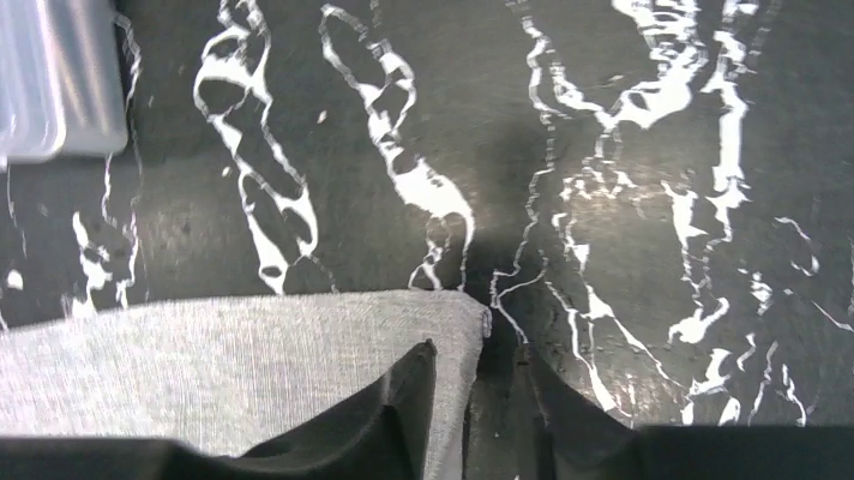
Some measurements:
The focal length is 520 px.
<question>L/R offset to the cloth at (209, 372) from the tips? (Unit: millimeters) Answer in JSON. Count right as positive.</question>
<answer>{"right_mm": -99}</answer>
<question>what is distance of the cloth at (209, 372) to the camera
(Unit: millimeters) Answer in JSON.</question>
<answer>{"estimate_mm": 193}</answer>
